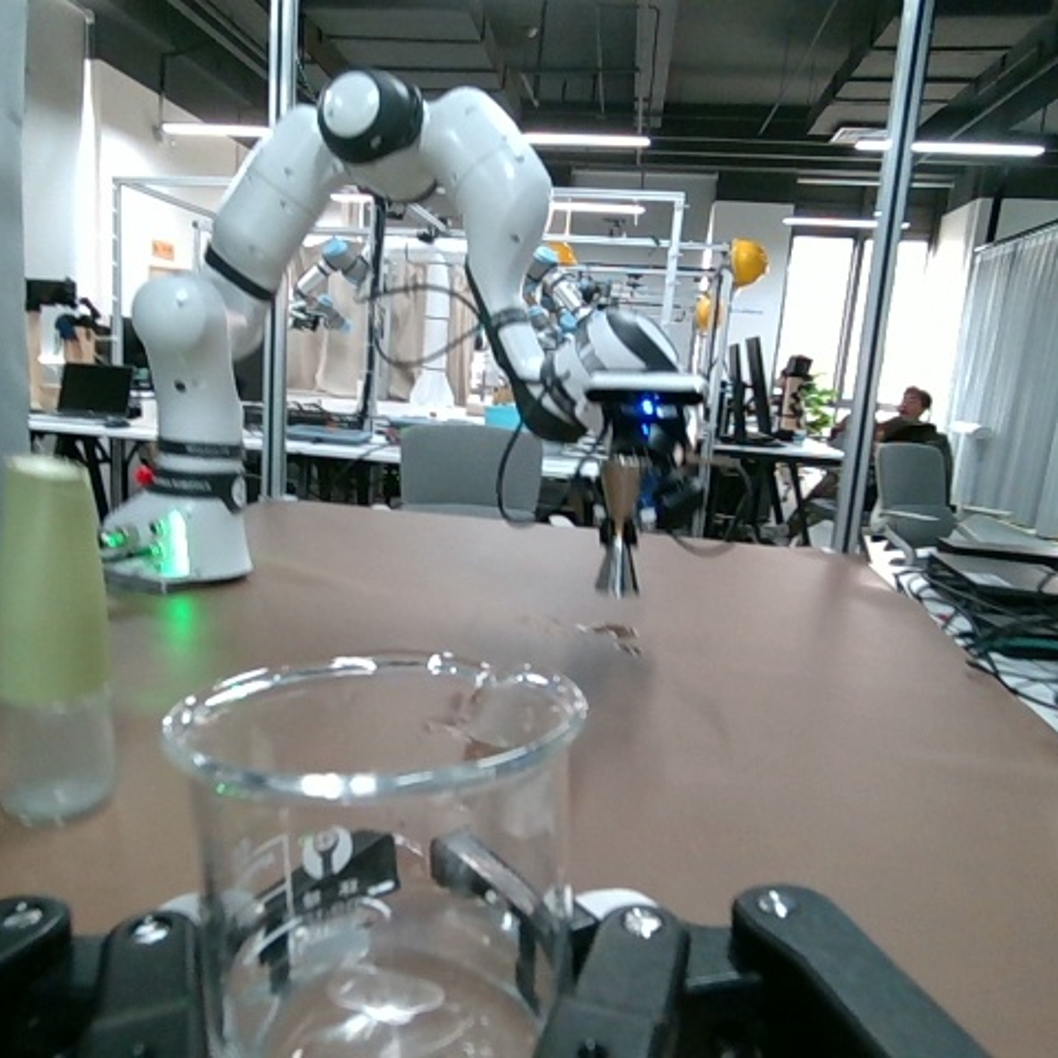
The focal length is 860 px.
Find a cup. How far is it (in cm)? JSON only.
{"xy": [380, 799], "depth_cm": 9.8}
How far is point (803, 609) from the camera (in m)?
1.22
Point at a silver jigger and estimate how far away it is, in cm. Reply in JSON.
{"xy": [620, 474], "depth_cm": 81.9}
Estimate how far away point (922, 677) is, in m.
0.96
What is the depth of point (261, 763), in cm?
11.9
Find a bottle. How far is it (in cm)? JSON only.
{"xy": [47, 600], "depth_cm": 52.9}
